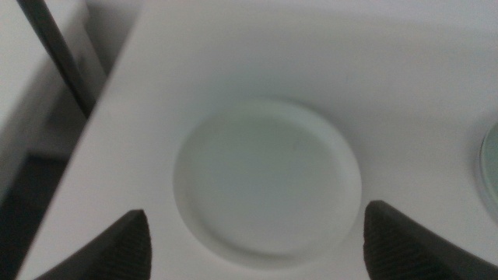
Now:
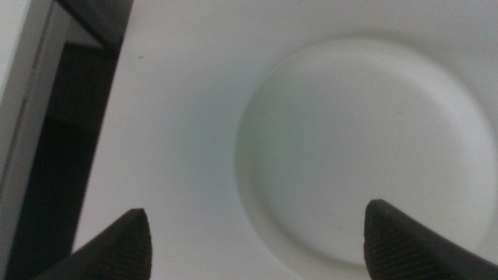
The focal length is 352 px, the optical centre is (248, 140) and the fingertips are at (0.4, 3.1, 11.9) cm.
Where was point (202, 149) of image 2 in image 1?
[152, 175]
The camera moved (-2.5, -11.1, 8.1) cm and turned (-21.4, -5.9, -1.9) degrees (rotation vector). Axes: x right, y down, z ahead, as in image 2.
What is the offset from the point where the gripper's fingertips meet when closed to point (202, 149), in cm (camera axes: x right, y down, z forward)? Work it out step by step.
Same point in image 1: (152, 175)
Lens distortion: small
With the camera's turn undone = (152, 175) rotated by (21.4, 5.9, 1.9) degrees = (189, 39)
Shift in y = 39 - 149 = -110 px
Pixels from centre = 39 - 140 = -101 px
Depth = (focal length * move down - pixels from centre * move ahead) / shift = (352 * (-11.1) - (-101) * 8.1) / (-110) = (-3907.2 - (-818.1)) / (-110) = -3089.1 / (-110) = 28.1 cm
Right of the camera = (x - centre x) * depth / focal length = (202 - 248) * 28.1 / 352 = -3.7 cm
Down from the camera = (y - centre y) * depth / focal length = (149 - 140) * 28.1 / 352 = 0.7 cm
From the fingertips = (right, down, depth) - fingertips = (-3.7, 0.7, 28.1) - (0.4, 3.1, 11.9) = (-4.1, -2.4, 16.2) cm
Between the fingers? no
